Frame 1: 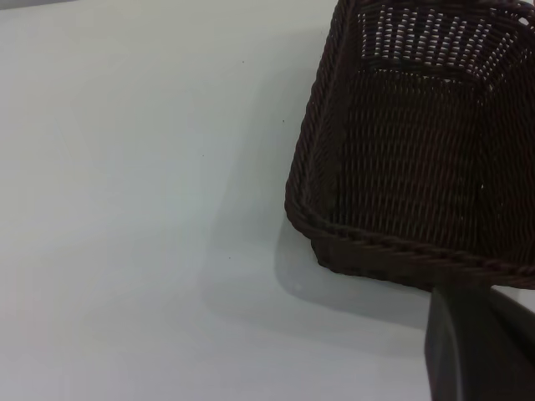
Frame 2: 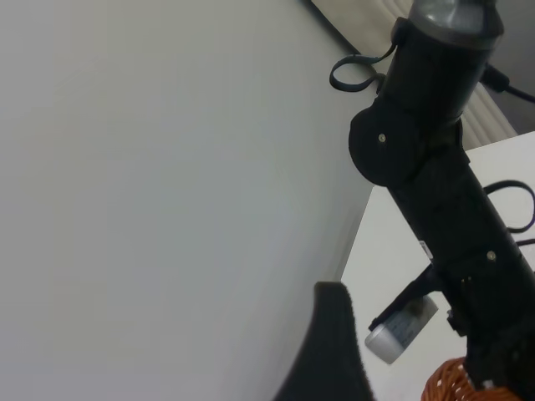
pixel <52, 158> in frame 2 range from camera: 63.1 centimetres
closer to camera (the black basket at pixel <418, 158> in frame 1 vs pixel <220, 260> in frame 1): Pixel <220, 260> in frame 1
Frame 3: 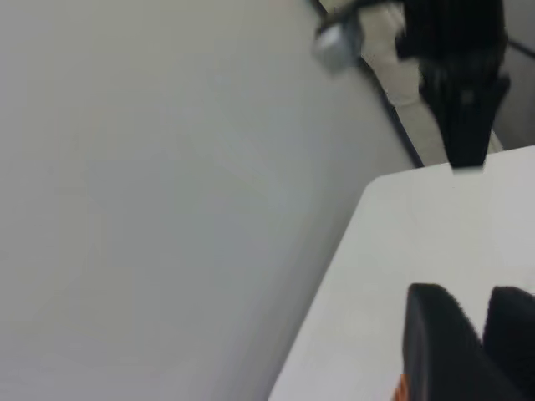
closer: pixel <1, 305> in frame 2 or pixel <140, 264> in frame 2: Pixel <1, 305> in frame 2
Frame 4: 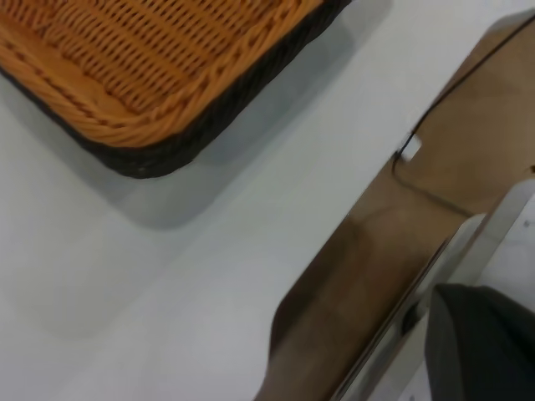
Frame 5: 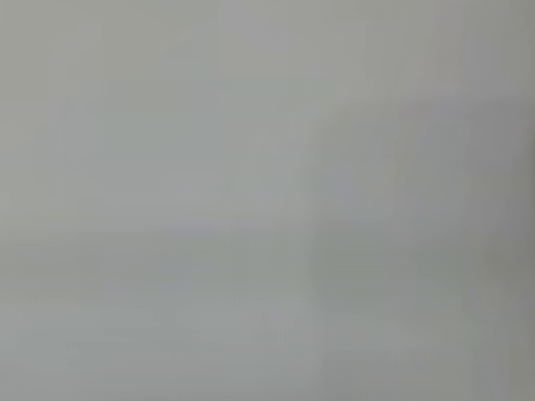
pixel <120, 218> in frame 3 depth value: 67.6 centimetres
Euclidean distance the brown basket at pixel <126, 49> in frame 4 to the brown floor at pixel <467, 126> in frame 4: 104.0 centimetres
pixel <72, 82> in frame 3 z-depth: 64.8 centimetres
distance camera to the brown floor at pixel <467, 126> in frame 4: 123.0 centimetres
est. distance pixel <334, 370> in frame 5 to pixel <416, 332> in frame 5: 3.6 centimetres
